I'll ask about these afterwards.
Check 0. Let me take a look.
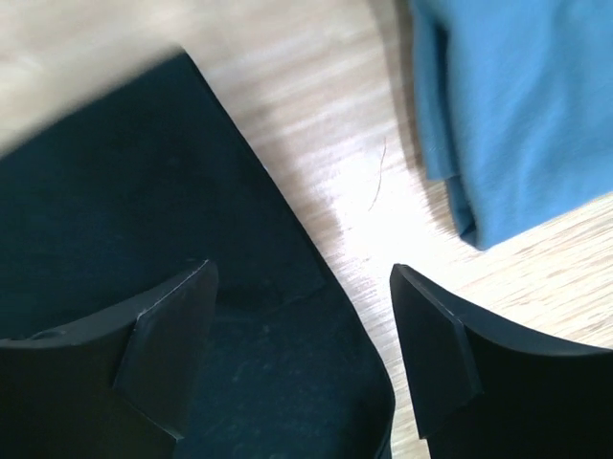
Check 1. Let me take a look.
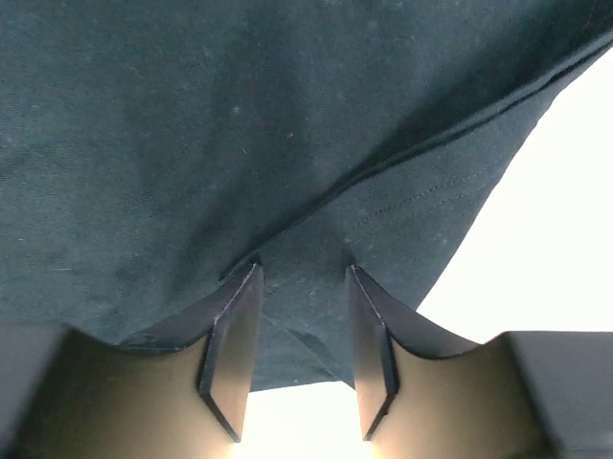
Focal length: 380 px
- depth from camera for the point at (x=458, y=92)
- 127 mm
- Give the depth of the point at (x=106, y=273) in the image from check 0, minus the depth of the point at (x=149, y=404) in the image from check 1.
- 124 mm
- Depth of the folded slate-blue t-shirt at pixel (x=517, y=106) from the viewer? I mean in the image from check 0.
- 163 mm
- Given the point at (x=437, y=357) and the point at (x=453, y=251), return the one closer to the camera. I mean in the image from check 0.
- the point at (x=437, y=357)
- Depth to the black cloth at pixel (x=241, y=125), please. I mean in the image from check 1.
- 122 mm
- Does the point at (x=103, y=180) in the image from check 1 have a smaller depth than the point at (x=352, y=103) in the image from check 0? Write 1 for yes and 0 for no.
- 1
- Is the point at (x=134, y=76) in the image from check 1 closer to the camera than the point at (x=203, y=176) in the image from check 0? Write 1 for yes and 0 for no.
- 1
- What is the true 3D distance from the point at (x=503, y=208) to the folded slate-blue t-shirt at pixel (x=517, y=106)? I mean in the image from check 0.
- 45 mm
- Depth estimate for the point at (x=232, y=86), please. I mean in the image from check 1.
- 116 mm
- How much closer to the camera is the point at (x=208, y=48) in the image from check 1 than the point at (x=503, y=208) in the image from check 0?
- 56 mm
